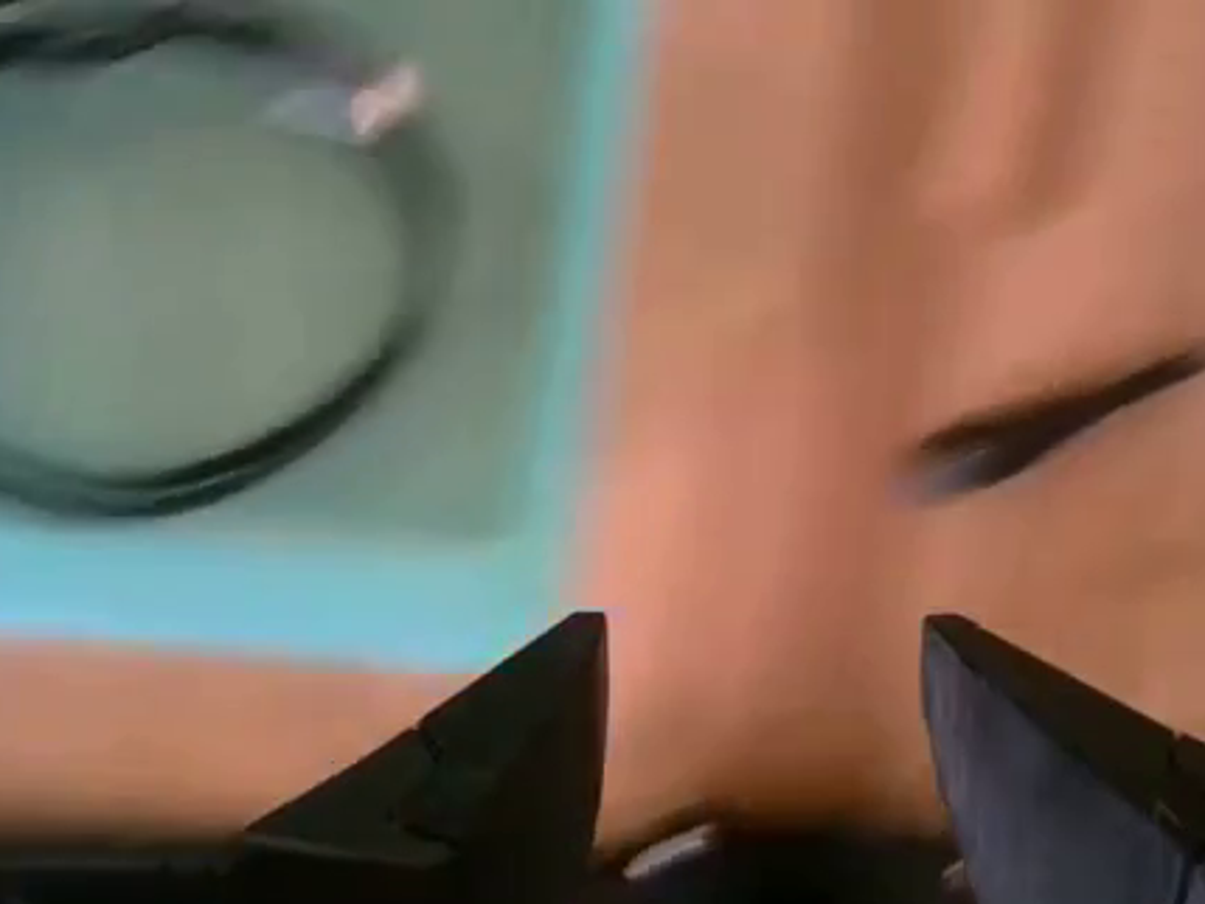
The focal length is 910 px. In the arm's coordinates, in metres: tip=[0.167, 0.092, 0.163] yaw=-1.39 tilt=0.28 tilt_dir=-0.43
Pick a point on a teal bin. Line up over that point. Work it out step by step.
Teal bin: pixel (96, 256)
Where the gripper would land: (644, 512)
Error right in the picture ≈ -0.142 m
Error up in the picture ≈ 0.071 m
Picture right, in the arm's axes = (cos(yaw), sin(yaw)) = (cos(-1.39), sin(-1.39)) = (0.180, -0.984)
Picture up, in the arm's axes = (-sin(yaw), cos(yaw)) = (0.984, 0.180)
Move = error right * picture right + error up * picture up = -0.142 * (0.180, -0.984) + 0.071 * (0.984, 0.180) = (0.044, 0.153) m
Target = tip + move = (0.167, 0.092) + (0.044, 0.153) = (0.211, 0.245) m
Distance to move = sqrt(0.044^2 + 0.153^2) = 0.159 m
Lined up before moving (within 0.02 m)? 0.159 >= 0.02, so no
